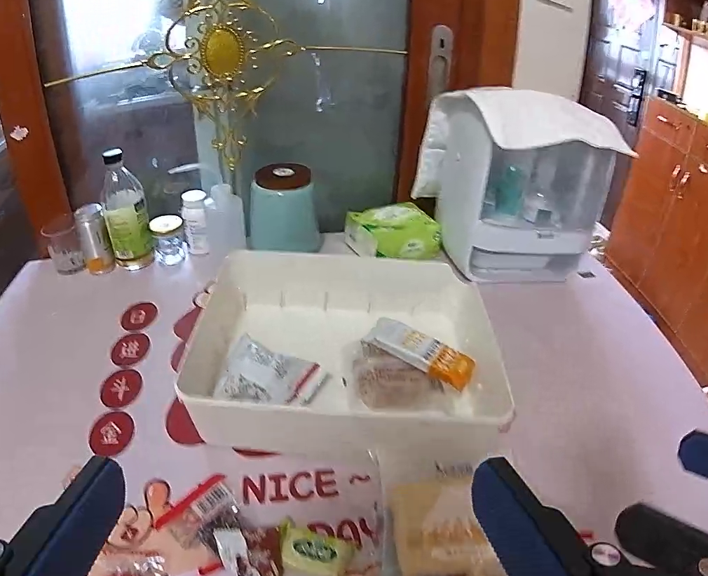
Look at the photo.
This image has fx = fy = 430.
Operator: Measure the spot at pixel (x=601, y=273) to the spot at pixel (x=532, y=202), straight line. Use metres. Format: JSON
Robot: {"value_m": 0.279}
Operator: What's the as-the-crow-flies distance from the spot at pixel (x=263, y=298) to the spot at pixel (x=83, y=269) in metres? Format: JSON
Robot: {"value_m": 0.348}
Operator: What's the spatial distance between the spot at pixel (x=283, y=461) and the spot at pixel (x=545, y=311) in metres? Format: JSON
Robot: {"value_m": 0.467}
